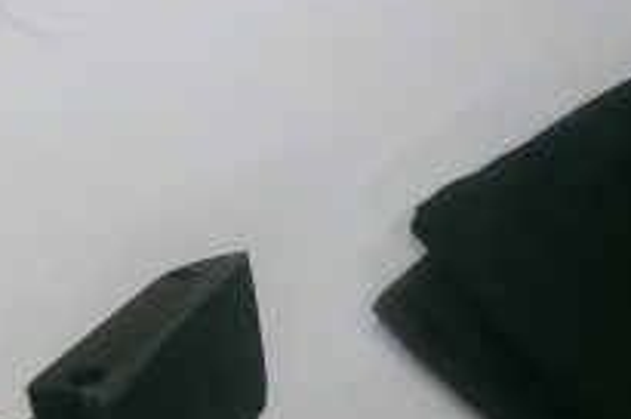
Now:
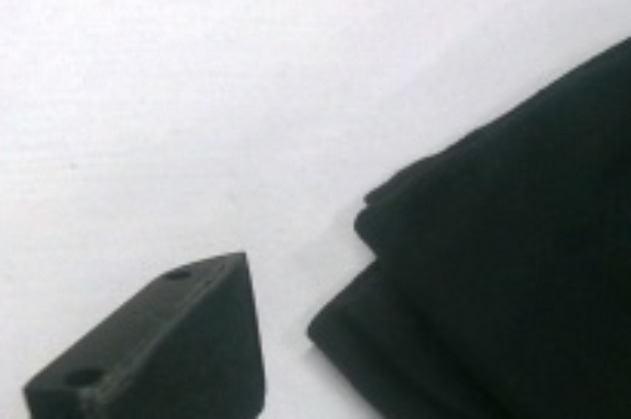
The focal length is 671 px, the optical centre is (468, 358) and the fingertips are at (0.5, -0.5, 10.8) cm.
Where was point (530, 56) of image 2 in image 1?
[545, 100]
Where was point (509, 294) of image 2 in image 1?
[532, 278]
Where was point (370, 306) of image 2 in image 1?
[424, 288]
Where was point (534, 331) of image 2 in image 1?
[552, 305]
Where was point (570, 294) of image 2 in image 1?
[581, 278]
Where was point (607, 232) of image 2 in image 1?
[609, 232]
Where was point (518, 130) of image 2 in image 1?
[535, 156]
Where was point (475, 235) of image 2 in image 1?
[504, 233]
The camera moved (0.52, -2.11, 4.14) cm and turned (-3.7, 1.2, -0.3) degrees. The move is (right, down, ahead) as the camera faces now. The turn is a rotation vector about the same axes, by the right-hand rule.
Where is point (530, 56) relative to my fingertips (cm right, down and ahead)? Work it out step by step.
Same point in image 1: (545, 100)
Lens distortion: small
Without the rotation = (545, 100) rotated by (3.7, -1.2, 0.3) degrees = (534, 50)
Shift in y = 50 - 56 = -6 px, too small to triangulate
Depth by eye: about 20.4 cm
Right of the camera = (x - centre x) * depth / focal length = (530 - 468) * 20.4 / 671 = 1.9 cm
Down from the camera = (y - centre y) * depth / focal length = (56 - 358) * 20.4 / 671 = -9.2 cm
From the fingertips = (right, down, depth) - fingertips = (1.9, -9.2, 20.4) - (0.5, -0.5, 10.8) = (1.4, -8.7, 9.6) cm
Would the fingertips close on that exact spot? no
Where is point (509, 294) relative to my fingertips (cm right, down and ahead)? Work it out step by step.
Same point in image 1: (532, 278)
Lens distortion: small
Without the rotation = (532, 278) rotated by (3.7, -1.2, 0.3) degrees = (519, 234)
Shift in y = 234 - 294 = -60 px
Pixels from centre = 234 - 358 = -124 px
Depth = (focal length * move down - pixels from centre * move ahead) / shift = (671 * (-2.11) - (-124) * 4.14) / (-60) = (-1415.81 - (-513.36)) / (-60) = -902.45 / (-60) = 15.0 cm
Right of the camera = (x - centre x) * depth / focal length = (509 - 468) * 15.0 / 671 = 0.9 cm
Down from the camera = (y - centre y) * depth / focal length = (294 - 358) * 15.0 / 671 = -1.4 cm
From the fingertips = (right, down, depth) - fingertips = (0.9, -1.4, 15.0) - (0.5, -0.5, 10.8) = (0.4, -0.9, 4.2) cm
Would the fingertips close on that exact spot? no
